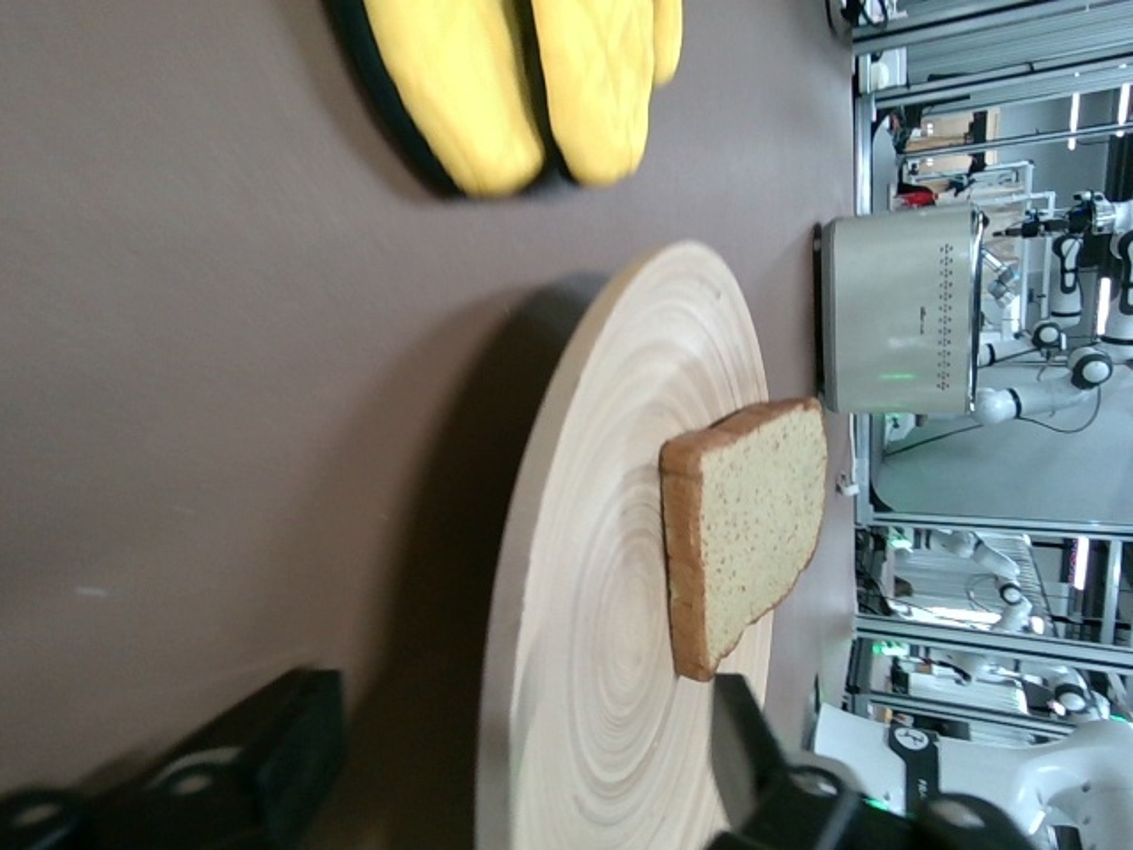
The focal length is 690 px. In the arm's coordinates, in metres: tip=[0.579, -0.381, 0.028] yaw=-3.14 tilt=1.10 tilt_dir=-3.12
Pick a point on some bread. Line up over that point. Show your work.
Bread: pixel (740, 479)
Where the gripper would land: (425, 669)
Error right in the image ≈ 0.159 m
Error up in the image ≈ 0.032 m
Image right, in the arm's axes = (cos(yaw), sin(yaw)) = (cos(-3.14), sin(-3.14)) = (-1.000, -0.002)
Image up, in the arm's axes = (-sin(yaw), cos(yaw)) = (0.002, -1.000)
Move = error right · image right + error up · image up = 0.159 · (-1.000, -0.002) + 0.032 · (0.002, -1.000) = (-0.159, -0.032) m
Target = tip + move = (0.579, -0.381) + (-0.159, -0.032) = (0.420, -0.413) m
Distance to move = √((-0.159)² + (-0.032)²) = 0.162 m
Lined up before the move (within 0.02 m)? 0.162 ≥ 0.02, so no
